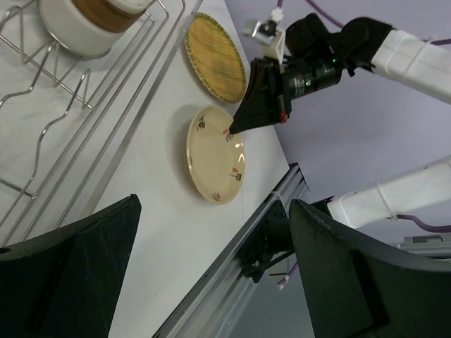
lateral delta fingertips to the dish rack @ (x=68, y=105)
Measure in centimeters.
Left 16.5 centimeters
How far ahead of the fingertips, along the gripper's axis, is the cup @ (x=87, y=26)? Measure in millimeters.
185 millimeters
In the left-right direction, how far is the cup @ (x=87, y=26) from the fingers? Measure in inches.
Left 5.0 inches
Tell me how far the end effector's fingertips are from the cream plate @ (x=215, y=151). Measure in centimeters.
30.8 centimeters
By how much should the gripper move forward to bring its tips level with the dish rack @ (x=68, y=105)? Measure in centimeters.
15.7 centimeters
